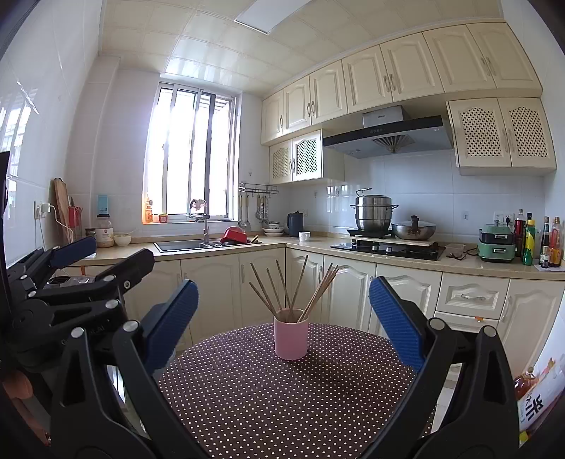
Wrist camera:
What's the depth of the spot at (x=342, y=178) in this frame? [centimeters]
Approximately 198.9 centimeters.
In three-dimensional space, how far apart are the spot at (x=225, y=66) and the spot at (x=306, y=206)? [centimeters]
Approximately 171.6 centimeters.
What is the depth value of the spot at (x=390, y=45)? [centimeters]
Approximately 107.0 centimeters.
Could you check if the spot at (x=225, y=66) is closer to the camera than 84 centimeters? (Y/N)
N.
What is the distance between the camera and the spot at (x=306, y=206)? [centimeters]
Approximately 243.7 centimeters.
